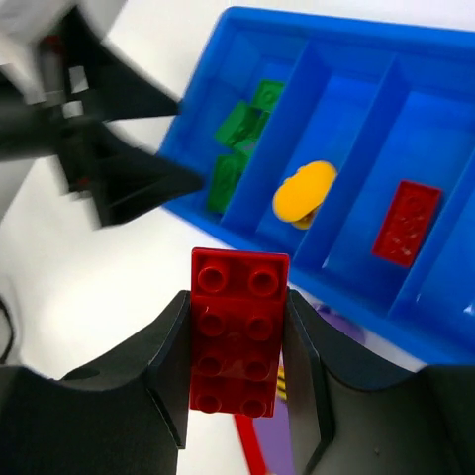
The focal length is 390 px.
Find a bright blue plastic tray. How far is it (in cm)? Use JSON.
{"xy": [445, 109], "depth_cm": 32.0}
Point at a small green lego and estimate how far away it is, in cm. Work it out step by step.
Position in the image: (269, 91)
Edges: (261, 109), (273, 81)
Apparent span = √((273 − 261)² + (109 − 81)²) = 30 px
Real span ≈ 3.2 cm
Depth = focal length × real span / apparent span = 390 × 3.2 / 30 = 41.6 cm
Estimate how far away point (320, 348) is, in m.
0.087
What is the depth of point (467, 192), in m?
0.288
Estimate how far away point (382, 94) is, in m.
0.303
